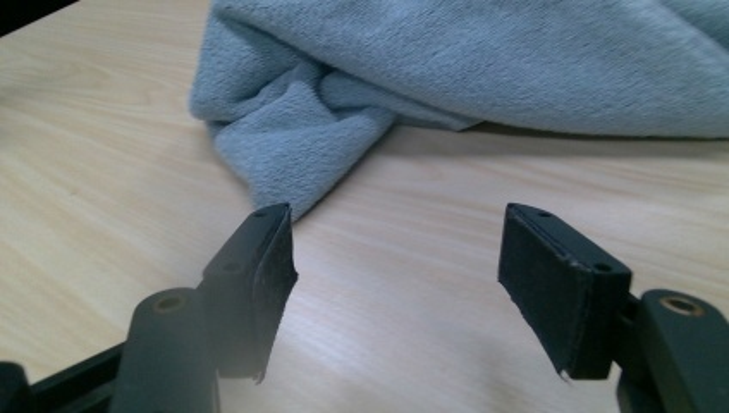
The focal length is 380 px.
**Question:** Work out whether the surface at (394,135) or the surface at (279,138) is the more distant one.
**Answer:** The surface at (394,135)

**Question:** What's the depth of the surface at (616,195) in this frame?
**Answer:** ~16.3 centimetres

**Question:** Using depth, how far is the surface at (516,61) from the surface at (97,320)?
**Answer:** ~22.4 centimetres

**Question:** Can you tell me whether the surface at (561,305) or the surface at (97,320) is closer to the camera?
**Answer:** The surface at (561,305)

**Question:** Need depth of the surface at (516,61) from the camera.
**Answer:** ~17.2 centimetres

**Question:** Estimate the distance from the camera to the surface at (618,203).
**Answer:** ~16.0 centimetres

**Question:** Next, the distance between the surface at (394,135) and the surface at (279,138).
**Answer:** ~6.7 centimetres

